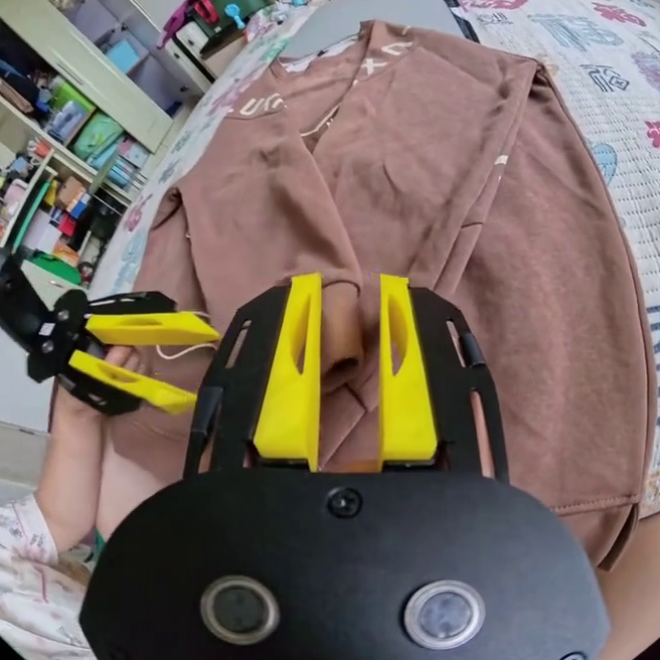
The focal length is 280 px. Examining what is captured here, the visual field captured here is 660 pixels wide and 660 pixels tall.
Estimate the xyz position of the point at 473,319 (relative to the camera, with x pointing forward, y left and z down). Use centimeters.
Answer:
(23.4, -12.7, -0.7)

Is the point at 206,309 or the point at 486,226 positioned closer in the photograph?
the point at 486,226

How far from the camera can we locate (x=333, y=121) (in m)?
0.39

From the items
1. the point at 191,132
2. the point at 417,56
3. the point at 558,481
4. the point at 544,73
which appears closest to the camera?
the point at 558,481

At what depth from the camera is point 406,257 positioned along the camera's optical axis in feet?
0.91

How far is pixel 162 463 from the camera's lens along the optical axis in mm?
377

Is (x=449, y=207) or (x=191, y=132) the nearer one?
(x=449, y=207)

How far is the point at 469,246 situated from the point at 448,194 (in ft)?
0.23

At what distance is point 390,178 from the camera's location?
30.3 cm

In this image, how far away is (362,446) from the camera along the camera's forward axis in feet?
0.83

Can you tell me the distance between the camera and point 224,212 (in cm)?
47.0

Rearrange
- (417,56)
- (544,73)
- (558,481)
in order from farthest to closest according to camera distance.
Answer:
1. (417,56)
2. (544,73)
3. (558,481)

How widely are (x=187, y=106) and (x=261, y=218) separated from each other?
395.9cm

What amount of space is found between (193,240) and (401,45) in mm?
580

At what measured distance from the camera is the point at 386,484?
0.175ft

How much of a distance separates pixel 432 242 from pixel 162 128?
12.683 feet

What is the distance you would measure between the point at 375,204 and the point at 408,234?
0.06 meters

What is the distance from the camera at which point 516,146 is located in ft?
0.81

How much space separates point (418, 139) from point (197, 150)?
0.77 m

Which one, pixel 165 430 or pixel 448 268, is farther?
pixel 165 430

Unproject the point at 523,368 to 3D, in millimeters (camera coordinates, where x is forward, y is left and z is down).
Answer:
(205, -161, 37)

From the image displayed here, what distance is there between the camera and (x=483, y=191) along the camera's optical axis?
23.8 cm

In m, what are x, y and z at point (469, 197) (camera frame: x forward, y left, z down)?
(0.241, -0.139, -0.129)
